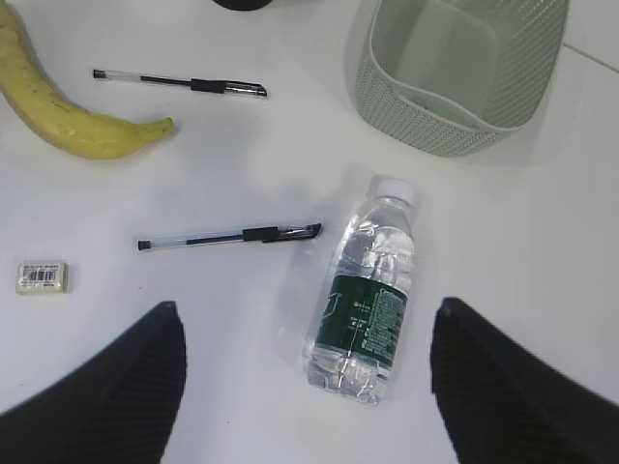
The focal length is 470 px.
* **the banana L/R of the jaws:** Left
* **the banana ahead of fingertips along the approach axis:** 271 mm
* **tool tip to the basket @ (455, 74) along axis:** 403 mm
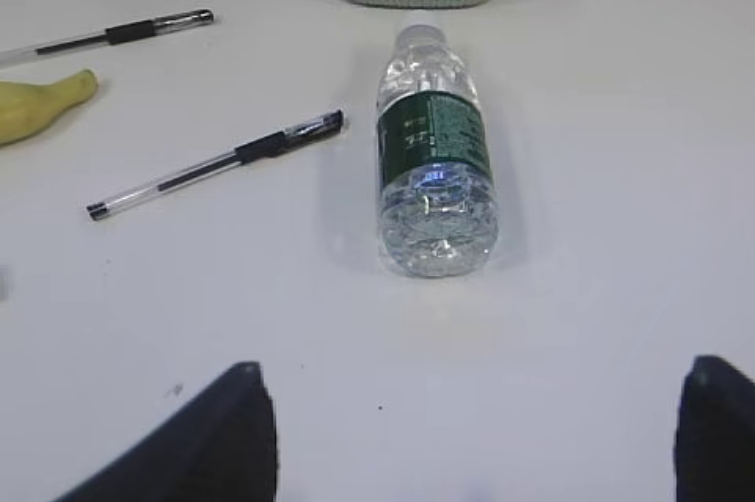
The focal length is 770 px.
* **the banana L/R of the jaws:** Left
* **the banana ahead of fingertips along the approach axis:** 330 mm
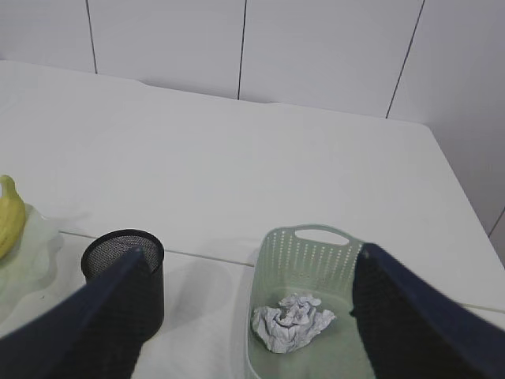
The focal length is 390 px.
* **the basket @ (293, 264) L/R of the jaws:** Right
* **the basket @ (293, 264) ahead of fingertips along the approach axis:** 319 mm
